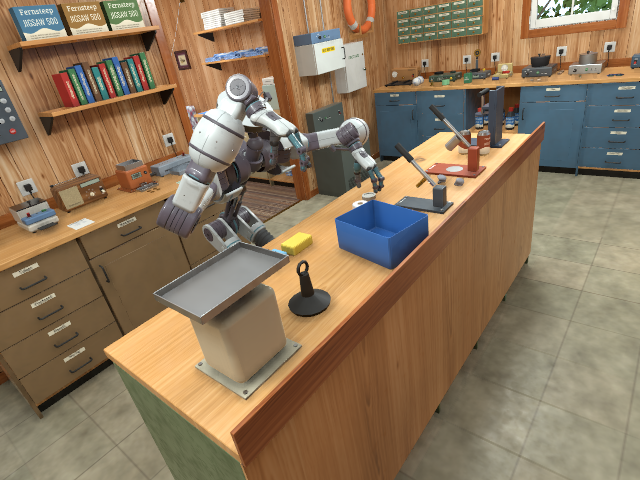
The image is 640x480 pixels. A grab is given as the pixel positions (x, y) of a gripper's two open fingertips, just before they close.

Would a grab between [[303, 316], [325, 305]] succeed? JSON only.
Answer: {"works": false, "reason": "slips"}

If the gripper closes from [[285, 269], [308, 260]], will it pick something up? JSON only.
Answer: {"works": false, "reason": "misses"}

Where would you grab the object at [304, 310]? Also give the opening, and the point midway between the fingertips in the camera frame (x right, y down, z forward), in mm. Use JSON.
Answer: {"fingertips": [[289, 275], [312, 271]], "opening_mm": 66, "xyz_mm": [-53, 94, 1145]}

